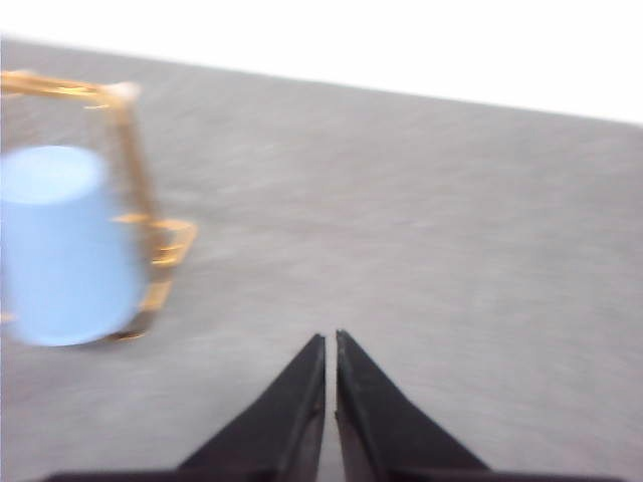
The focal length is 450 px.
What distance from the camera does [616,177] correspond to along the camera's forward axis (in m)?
0.57

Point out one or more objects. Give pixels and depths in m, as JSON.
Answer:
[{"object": "rack", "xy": [152, 241], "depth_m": 0.372}, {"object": "blurred cup", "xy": [61, 243], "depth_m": 0.256}]

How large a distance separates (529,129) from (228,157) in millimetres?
412

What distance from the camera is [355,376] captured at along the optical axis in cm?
9.6

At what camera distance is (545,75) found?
2.065 feet

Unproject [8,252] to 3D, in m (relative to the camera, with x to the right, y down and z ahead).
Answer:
(-0.178, 0.007, 0.253)

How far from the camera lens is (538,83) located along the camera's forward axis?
63.8cm

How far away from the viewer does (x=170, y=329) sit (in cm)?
36.1

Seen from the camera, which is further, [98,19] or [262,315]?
[98,19]

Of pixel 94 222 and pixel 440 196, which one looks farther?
pixel 440 196

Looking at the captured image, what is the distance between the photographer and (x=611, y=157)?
1.966 feet

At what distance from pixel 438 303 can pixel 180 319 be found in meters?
0.22

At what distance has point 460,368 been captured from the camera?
0.36 metres

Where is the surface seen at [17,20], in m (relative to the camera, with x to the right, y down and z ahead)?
(-0.471, -0.331, 0.681)

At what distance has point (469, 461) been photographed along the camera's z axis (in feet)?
0.22

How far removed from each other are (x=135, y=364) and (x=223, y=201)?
193 millimetres

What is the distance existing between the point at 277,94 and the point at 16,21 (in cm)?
42.1

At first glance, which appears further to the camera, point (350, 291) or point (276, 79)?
point (276, 79)
